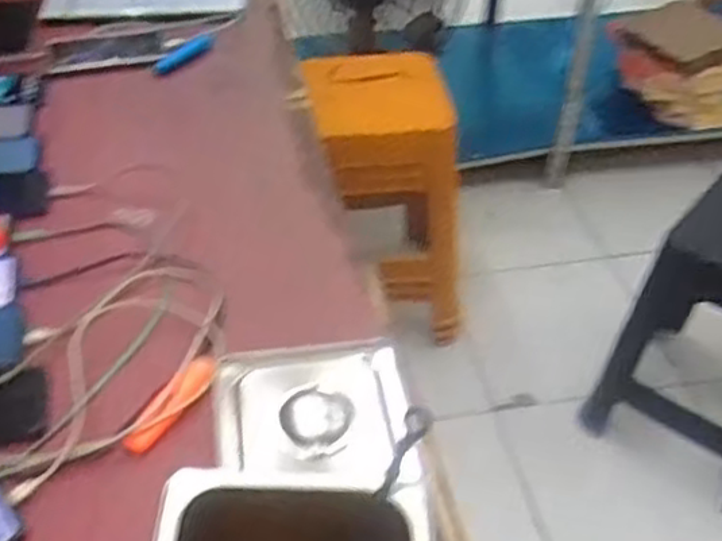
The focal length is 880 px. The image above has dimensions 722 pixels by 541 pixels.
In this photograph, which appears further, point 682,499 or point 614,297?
point 614,297

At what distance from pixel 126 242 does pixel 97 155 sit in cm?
18.3

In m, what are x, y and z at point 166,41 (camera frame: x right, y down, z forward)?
(-0.276, -0.325, 1.240)

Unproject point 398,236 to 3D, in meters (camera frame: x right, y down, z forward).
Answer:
(0.087, -0.078, 2.056)

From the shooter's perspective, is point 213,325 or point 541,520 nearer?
point 213,325

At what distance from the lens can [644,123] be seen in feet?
7.604

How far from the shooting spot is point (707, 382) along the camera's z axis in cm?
189.3

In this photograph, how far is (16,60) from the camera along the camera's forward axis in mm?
1200

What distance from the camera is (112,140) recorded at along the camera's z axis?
1068 mm

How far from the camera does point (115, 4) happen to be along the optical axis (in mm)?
1340

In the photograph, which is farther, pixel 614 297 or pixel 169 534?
pixel 614 297

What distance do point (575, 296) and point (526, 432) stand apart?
1.215 ft

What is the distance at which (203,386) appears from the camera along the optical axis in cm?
75.2

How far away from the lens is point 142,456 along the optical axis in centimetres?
69.7

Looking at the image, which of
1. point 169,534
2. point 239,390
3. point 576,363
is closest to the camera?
point 169,534

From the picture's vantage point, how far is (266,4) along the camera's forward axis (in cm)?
134.6

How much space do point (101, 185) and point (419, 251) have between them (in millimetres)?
1163

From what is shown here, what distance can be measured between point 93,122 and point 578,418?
1.141m

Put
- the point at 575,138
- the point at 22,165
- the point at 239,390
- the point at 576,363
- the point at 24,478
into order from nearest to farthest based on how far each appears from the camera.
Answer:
the point at 24,478 < the point at 239,390 < the point at 22,165 < the point at 576,363 < the point at 575,138

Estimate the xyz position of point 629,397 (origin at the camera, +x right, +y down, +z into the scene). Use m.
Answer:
(0.489, 0.232, 1.634)

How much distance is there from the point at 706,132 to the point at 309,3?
3.687 feet

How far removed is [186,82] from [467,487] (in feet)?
3.197

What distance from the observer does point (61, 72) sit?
1194 mm
